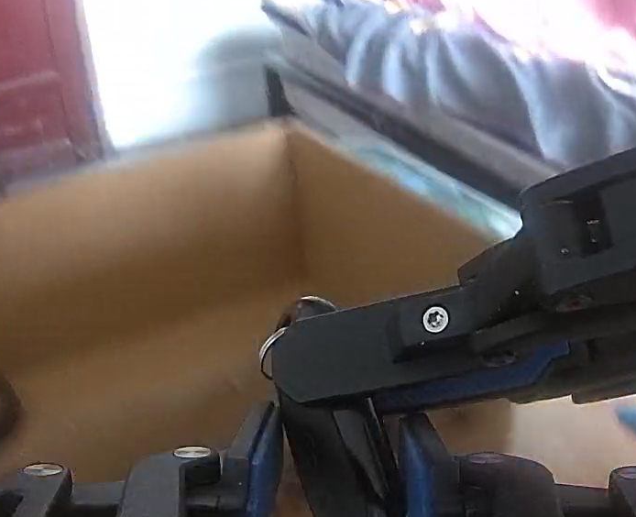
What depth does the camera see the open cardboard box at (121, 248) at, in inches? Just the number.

15.5

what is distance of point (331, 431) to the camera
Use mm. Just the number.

131

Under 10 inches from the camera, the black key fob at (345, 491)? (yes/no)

yes

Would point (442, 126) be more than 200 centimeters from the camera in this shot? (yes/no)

no

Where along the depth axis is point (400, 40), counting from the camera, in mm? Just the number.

850

